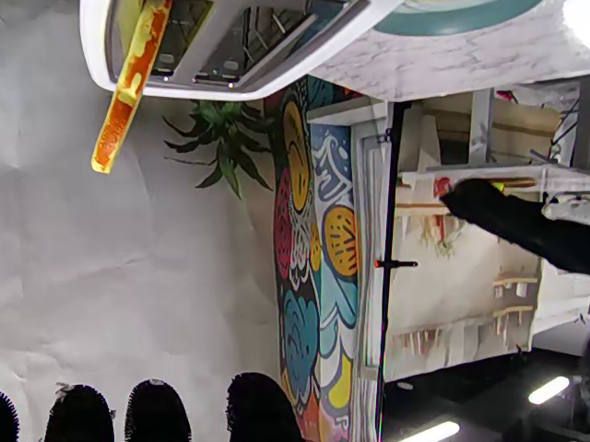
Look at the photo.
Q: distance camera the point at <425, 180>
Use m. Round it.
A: 2.99 m
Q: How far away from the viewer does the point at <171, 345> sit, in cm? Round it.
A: 91 cm
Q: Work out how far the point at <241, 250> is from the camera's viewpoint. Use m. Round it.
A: 1.12 m
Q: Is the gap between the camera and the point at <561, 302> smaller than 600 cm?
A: yes
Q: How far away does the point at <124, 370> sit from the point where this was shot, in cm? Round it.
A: 83 cm
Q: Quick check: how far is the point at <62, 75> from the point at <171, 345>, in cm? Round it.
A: 54 cm
